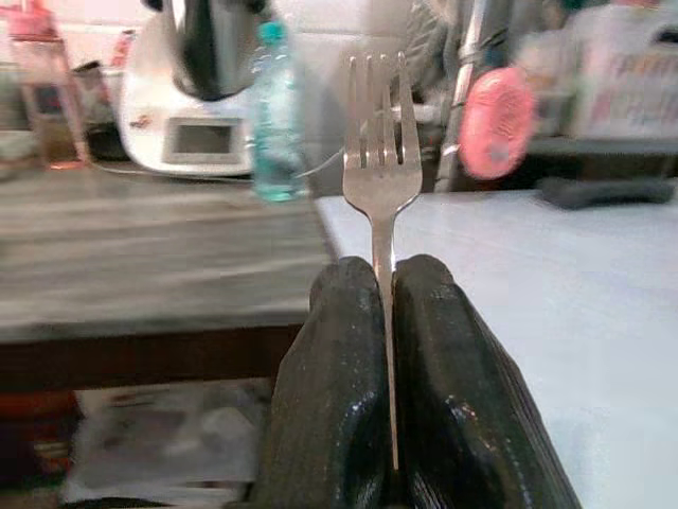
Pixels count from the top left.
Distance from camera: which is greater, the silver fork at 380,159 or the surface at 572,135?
The surface at 572,135.

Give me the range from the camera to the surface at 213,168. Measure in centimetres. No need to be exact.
67 centimetres.

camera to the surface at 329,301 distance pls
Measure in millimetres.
75 millimetres.

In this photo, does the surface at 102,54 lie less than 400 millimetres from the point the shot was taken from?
No.

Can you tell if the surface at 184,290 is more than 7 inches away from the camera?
Yes.

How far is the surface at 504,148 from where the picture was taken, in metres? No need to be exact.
0.61 metres.

